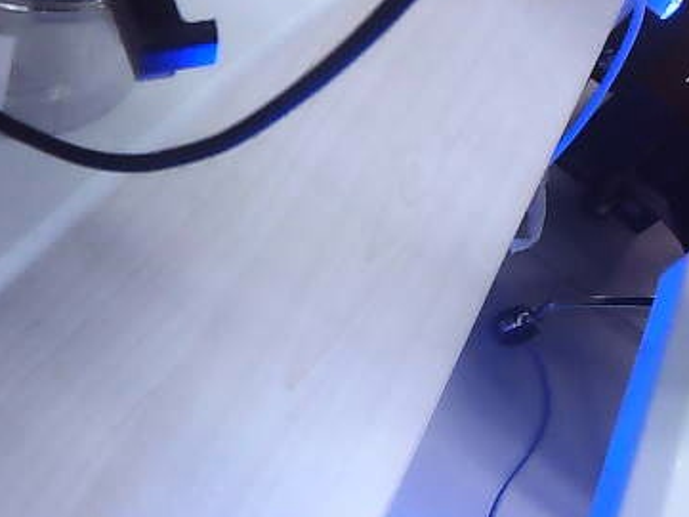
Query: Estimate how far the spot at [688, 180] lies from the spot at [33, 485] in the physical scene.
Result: I'd say 134.1 cm.
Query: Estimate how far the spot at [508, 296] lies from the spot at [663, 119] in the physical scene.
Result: I'd say 39.6 cm.
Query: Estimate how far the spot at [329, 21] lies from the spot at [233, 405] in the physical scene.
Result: I'd say 21.3 cm.
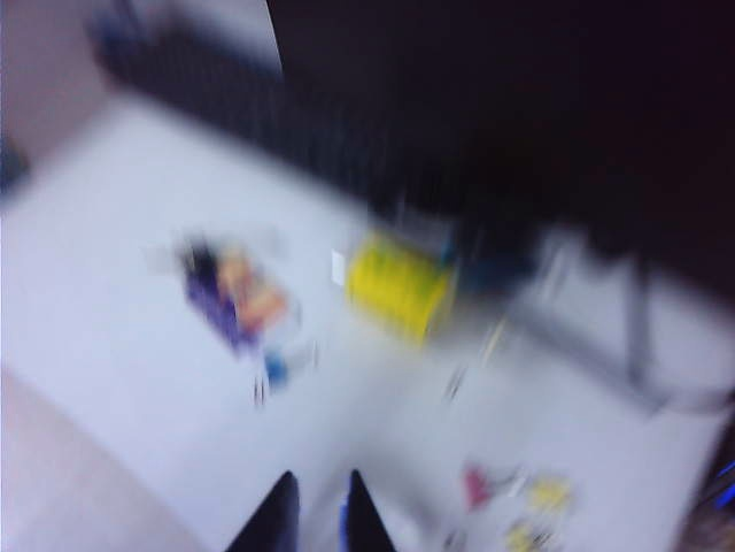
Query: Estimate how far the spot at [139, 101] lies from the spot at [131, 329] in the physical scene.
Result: I'd say 30.9 cm.
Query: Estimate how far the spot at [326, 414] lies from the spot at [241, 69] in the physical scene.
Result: I'd say 41.7 cm.
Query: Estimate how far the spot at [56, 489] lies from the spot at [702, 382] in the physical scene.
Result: I'd say 53.2 cm.
